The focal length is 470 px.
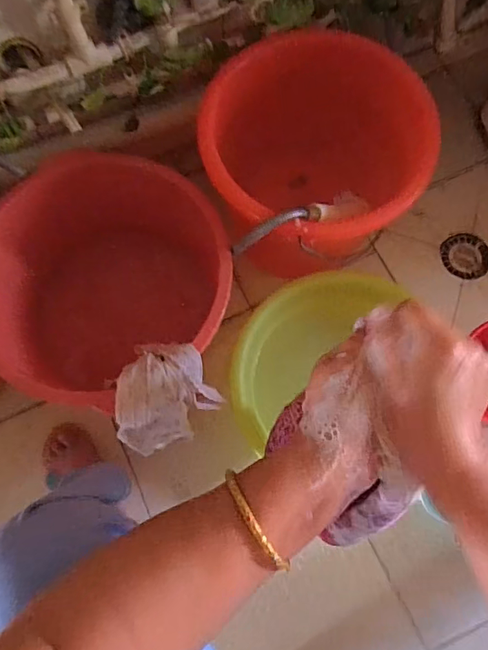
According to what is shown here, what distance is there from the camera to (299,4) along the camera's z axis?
25.61 inches

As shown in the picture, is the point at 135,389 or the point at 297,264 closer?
the point at 135,389

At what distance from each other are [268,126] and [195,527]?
0.703 m

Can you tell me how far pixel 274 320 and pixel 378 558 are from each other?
0.403 meters

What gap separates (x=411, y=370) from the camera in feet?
0.929

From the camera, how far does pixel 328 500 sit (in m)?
0.281

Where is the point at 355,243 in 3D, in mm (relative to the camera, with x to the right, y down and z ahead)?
(165, -120, 684)

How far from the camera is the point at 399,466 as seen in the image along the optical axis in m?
0.306

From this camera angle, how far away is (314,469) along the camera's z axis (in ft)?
0.912

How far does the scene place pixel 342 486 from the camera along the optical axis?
28.3 cm

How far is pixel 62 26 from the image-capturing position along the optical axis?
562 mm

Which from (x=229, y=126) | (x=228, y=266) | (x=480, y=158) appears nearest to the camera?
(x=228, y=266)

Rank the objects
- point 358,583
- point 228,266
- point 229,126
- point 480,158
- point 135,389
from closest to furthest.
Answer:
point 135,389 → point 228,266 → point 358,583 → point 229,126 → point 480,158

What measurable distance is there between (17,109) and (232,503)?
0.663m

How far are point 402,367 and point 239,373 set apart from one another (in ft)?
1.446

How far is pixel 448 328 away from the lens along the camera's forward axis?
282 millimetres

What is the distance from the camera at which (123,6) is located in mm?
573

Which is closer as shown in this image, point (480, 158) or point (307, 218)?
point (307, 218)

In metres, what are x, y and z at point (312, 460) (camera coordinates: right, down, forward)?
(0.041, 0.081, 0.280)

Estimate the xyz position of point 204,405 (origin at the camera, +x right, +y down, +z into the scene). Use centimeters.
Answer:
(-5.7, 11.6, 66.7)

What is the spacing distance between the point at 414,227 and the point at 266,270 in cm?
30.2

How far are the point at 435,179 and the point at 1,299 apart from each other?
2.612 ft

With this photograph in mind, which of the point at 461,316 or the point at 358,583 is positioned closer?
the point at 358,583
